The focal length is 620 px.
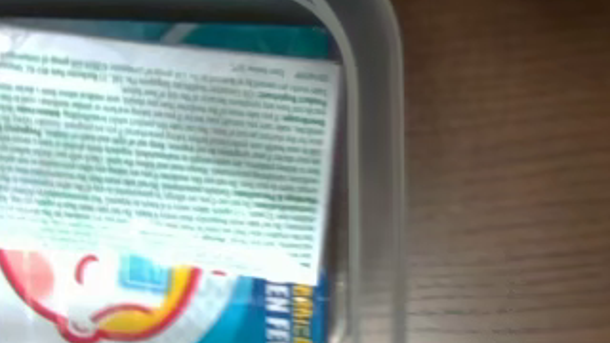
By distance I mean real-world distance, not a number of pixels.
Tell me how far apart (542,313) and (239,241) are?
4.07 inches

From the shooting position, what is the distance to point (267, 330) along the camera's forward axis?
0.567ft

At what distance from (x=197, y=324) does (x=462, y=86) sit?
103mm

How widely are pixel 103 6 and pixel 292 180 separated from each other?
0.08 metres

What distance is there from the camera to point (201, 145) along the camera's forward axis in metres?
0.17

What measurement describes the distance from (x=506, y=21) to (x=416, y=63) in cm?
2.9

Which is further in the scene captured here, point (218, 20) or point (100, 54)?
point (218, 20)

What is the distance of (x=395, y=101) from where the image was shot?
18.8 centimetres

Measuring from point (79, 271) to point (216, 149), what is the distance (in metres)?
0.05

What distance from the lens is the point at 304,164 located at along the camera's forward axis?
161 millimetres

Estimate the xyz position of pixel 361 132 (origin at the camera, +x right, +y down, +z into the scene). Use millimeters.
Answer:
(18, -12, 191)

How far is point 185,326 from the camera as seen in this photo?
17.6 cm

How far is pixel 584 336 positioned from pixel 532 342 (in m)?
0.02

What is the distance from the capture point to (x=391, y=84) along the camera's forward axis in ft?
0.61

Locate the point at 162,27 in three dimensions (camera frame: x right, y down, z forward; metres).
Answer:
(-0.035, -0.036, 0.166)

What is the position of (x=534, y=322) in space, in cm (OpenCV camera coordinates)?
(7.7, 5.0, 19.5)

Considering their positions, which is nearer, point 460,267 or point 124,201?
point 124,201

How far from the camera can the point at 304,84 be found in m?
0.16

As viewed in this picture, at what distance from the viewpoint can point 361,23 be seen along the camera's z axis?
0.18m

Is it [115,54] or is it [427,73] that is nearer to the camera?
[115,54]

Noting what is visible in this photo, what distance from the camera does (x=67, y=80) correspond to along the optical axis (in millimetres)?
167
